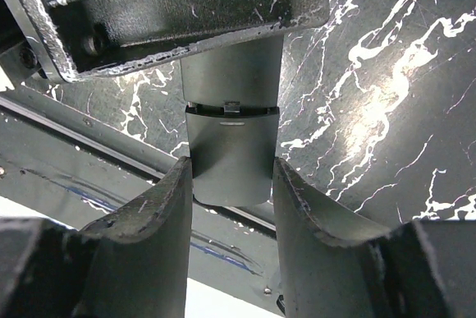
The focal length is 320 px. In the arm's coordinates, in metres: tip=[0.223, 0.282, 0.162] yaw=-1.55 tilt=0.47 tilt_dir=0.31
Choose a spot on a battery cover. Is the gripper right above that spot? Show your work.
Battery cover: at (232, 149)
Where the gripper would land: (235, 166)
Offset right in the image: about 0.000 m
Offset up in the image: about 0.011 m
Image right, in the arm's axes = (cos(yaw), sin(yaw)) = (cos(-1.55), sin(-1.55)) = (0.021, -1.000)
Image up, in the arm's axes = (-sin(yaw), cos(yaw)) = (1.000, 0.021)
Move = offset right * image right + offset up * image up = 0.000 * (0.021, -1.000) + 0.011 * (1.000, 0.021) = (0.011, 0.000) m
Target = tip + move = (0.223, 0.282) + (0.011, 0.000) = (0.234, 0.282) m
Length of the move = sqrt(0.011^2 + 0.000^2) = 0.011 m
Lined up (within 0.02 m)? 0.011 < 0.02, so yes
